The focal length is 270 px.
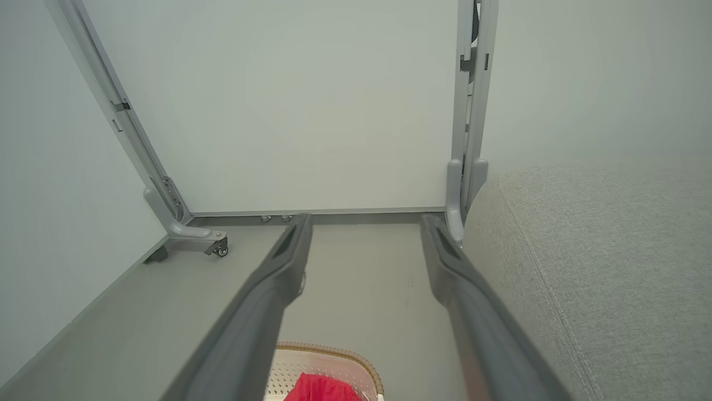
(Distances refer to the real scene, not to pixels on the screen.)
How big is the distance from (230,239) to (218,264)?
129 mm

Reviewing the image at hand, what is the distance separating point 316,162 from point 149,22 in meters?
0.565

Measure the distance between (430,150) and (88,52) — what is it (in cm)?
96.4

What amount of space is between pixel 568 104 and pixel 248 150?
0.880m

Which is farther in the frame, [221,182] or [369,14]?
[221,182]

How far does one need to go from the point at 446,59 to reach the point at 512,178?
13.91 inches

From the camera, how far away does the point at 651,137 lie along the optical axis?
2.151 ft

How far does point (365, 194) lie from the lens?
0.879 metres

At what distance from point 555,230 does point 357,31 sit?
0.584 metres

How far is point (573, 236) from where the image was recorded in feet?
1.034

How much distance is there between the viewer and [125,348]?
0.672 meters

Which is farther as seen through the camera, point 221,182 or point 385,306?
point 221,182

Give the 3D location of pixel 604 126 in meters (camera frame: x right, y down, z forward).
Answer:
(0.622, -0.181, 0.662)

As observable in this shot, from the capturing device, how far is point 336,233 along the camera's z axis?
94.1 centimetres

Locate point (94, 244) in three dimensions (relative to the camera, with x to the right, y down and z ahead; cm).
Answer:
(-69.2, 12.0, 70.5)

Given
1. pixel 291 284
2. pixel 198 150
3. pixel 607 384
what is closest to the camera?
pixel 291 284

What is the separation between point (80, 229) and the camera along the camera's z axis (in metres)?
0.675

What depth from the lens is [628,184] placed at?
36.2 centimetres

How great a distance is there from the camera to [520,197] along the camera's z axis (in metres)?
0.410

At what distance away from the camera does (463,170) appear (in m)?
0.786

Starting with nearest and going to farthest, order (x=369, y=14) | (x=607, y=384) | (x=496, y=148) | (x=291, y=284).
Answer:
1. (x=291, y=284)
2. (x=607, y=384)
3. (x=369, y=14)
4. (x=496, y=148)

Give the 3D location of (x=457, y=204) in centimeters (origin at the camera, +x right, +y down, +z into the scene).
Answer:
(30.8, 1.5, 82.2)

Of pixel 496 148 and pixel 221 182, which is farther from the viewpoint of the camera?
pixel 221 182
